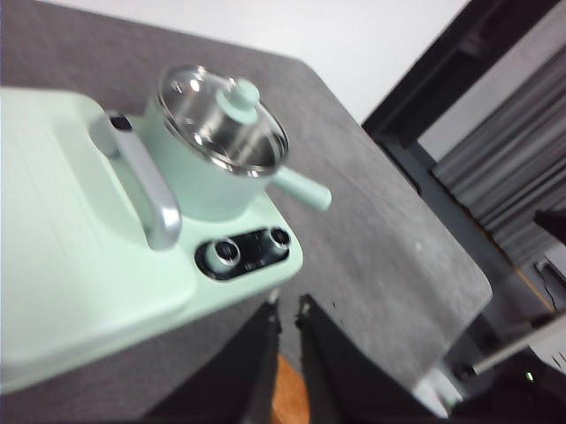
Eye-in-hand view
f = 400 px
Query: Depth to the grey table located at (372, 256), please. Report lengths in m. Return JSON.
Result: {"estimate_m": 0.701}
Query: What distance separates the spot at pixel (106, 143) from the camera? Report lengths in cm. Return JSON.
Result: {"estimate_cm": 37.2}
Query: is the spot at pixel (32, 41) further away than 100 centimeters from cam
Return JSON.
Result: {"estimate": false}
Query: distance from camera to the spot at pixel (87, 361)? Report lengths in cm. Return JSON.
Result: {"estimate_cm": 31.1}
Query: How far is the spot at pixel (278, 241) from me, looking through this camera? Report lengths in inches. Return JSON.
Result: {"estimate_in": 18.4}
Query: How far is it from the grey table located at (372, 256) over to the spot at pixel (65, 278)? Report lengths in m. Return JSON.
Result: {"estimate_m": 0.515}
